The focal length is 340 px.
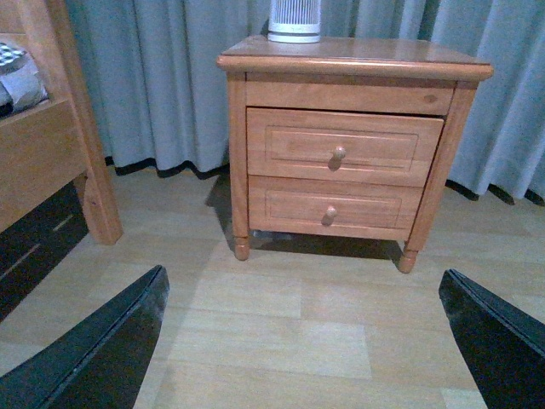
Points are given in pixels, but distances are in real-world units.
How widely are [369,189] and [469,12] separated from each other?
1.861 ft

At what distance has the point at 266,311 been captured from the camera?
2.389 feet

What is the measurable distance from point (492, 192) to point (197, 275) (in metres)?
1.051

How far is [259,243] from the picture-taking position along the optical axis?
0.928m

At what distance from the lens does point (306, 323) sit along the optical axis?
2.302ft

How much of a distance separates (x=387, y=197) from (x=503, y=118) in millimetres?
570

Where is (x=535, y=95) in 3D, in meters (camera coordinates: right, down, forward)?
(0.746, -0.324, 0.955)

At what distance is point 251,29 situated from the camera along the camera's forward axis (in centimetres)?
91.3

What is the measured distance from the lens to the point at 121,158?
1163mm

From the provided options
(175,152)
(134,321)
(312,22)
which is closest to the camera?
(134,321)

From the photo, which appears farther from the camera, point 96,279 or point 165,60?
point 165,60

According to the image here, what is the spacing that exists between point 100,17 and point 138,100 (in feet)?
0.845

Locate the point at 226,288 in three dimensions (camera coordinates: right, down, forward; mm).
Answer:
(-104, 181, 780)

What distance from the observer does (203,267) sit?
83.6 cm

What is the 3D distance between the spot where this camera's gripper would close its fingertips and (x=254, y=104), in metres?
0.579

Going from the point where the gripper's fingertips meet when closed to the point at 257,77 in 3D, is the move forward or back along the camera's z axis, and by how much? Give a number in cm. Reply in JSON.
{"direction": "forward", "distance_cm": 50.0}

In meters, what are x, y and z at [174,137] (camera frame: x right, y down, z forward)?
(-0.332, -0.243, 1.151)

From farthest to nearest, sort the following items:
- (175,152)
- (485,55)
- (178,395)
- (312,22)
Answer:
(175,152) → (485,55) → (312,22) → (178,395)

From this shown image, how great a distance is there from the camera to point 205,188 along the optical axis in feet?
3.868

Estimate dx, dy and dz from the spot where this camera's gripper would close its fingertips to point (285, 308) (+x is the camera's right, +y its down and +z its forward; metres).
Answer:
(0.020, 0.192, 0.634)

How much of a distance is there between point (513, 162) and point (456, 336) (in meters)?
1.248

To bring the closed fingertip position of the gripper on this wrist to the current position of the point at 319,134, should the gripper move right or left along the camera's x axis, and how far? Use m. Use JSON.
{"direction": "right", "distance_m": 0.082}

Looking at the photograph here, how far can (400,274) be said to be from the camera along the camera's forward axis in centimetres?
83.0

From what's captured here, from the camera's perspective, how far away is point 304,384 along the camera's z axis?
0.592 meters

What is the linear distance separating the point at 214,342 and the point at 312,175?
38.6cm

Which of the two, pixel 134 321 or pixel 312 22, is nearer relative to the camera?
pixel 134 321
